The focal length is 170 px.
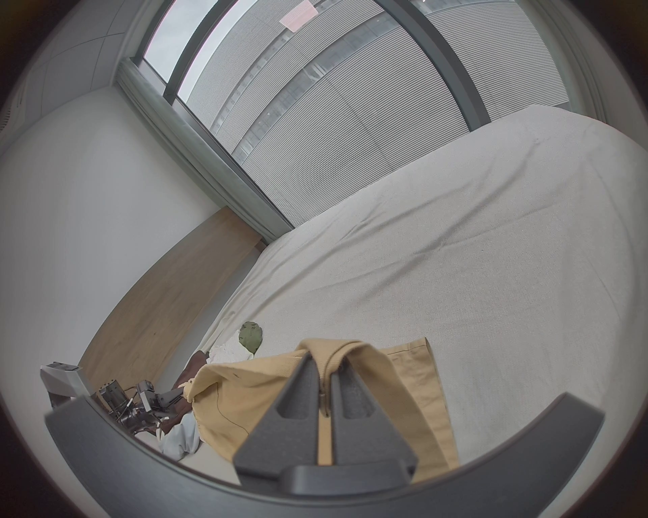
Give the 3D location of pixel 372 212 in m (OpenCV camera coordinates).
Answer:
(0.164, -0.158, 0.565)

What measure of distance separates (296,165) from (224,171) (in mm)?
496

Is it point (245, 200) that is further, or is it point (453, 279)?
point (245, 200)

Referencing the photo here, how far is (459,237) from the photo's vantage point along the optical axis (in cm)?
25.5

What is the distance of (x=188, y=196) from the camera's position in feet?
3.555

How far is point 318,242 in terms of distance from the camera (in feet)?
2.236

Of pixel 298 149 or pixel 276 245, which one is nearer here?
pixel 298 149

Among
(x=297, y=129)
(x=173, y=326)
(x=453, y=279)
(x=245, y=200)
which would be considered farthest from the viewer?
(x=245, y=200)

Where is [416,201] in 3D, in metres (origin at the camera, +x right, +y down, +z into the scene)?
(0.254, -0.157, 0.427)

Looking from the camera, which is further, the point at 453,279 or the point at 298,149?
the point at 298,149

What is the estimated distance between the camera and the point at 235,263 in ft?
3.716

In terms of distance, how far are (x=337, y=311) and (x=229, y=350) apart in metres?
0.344

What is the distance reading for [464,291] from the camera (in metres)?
0.194

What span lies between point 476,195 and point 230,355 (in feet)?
2.326

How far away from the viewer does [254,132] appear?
952 mm

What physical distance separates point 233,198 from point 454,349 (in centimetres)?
137.0

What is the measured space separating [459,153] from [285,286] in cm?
76.7

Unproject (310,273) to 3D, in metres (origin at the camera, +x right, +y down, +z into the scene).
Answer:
(-0.038, 0.041, 0.528)

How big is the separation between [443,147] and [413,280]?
2.392 ft

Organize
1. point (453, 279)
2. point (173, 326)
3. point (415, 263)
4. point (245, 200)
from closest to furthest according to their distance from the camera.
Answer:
point (453, 279)
point (415, 263)
point (173, 326)
point (245, 200)

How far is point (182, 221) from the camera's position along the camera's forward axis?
998 millimetres

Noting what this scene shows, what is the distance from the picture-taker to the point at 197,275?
924 mm

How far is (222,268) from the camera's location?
1.059 meters
